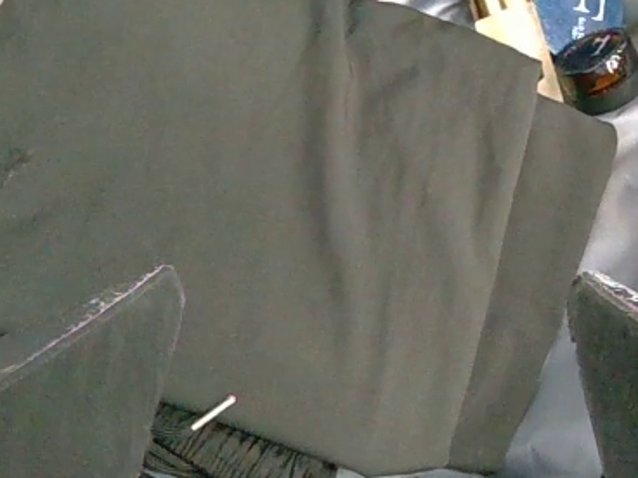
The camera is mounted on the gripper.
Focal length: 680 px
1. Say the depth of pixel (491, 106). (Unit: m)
Roughly 0.352 meters from the viewpoint.
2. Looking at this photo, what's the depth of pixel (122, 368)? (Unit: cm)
Roughly 12.4 centimeters from the viewpoint.
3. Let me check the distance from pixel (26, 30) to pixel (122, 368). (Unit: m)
About 0.273 meters apart.
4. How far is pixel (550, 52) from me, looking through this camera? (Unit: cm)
About 39.9 centimeters.
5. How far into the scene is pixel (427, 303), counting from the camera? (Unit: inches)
I'd estimate 12.7 inches.
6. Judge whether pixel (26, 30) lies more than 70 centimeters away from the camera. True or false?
false
